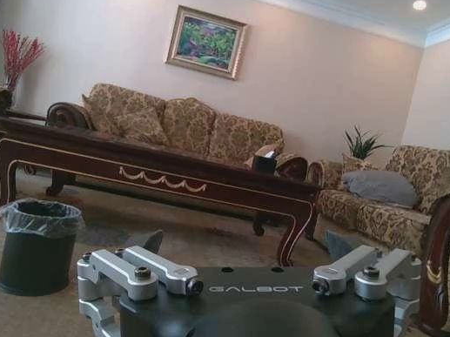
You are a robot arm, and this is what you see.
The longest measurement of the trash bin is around 340 millimetres.
